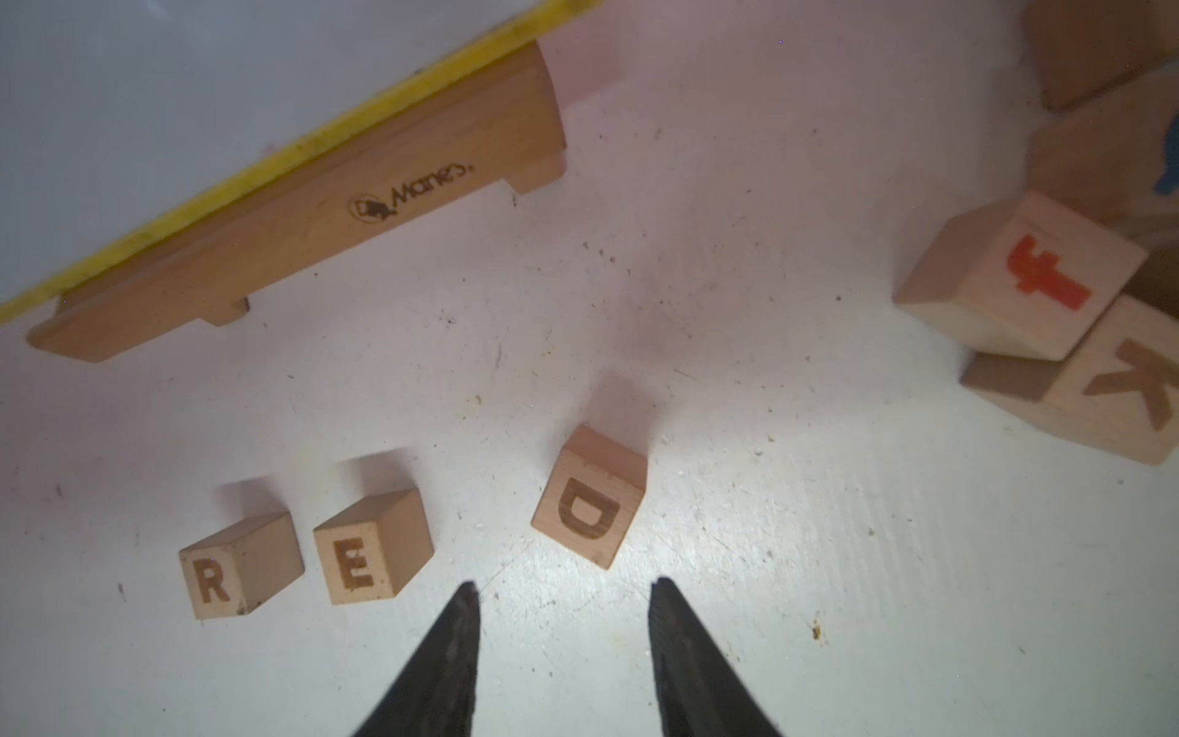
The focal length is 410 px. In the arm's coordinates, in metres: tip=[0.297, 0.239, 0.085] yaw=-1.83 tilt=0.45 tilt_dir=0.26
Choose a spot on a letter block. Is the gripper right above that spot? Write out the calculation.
Letter block: pixel (595, 489)
Where the gripper would land: (604, 520)
Error right in the picture ≈ -0.003 m
Error up in the picture ≈ 0.010 m
Picture right, in the arm's axes = (cos(yaw), sin(yaw)) = (cos(-1.83), sin(-1.83)) = (-0.256, -0.967)
Picture up, in the arm's axes = (-sin(yaw), cos(yaw)) = (0.967, -0.256)
Move = error right × picture right + error up × picture up = -0.003 × (-0.256, -0.967) + 0.010 × (0.967, -0.256) = (0.010, 0.000) m
Target = tip + move = (0.297, 0.239) + (0.010, 0.000) = (0.307, 0.239) m
Length of the move = √(0.010² + 0.000²) = 0.010 m
Lined up (within 0.02 m)? 0.010 < 0.02, so yes
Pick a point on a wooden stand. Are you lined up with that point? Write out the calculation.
Wooden stand: pixel (485, 131)
Where the gripper would land: (604, 520)
Error right in the picture ≈ -0.031 m
Error up in the picture ≈ 0.109 m
Picture right, in the arm's axes = (cos(yaw), sin(yaw)) = (cos(-1.83), sin(-1.83)) = (-0.256, -0.967)
Picture up, in the arm's axes = (-sin(yaw), cos(yaw)) = (0.967, -0.256)
Move = error right × picture right + error up × picture up = -0.031 × (-0.256, -0.967) + 0.109 × (0.967, -0.256) = (0.113, 0.002) m
Target = tip + move = (0.297, 0.239) + (0.113, 0.002) = (0.410, 0.241) m
Length of the move = √(0.113² + 0.002²) = 0.113 m
Lined up (within 0.02 m)? 0.113 ≥ 0.02, so no
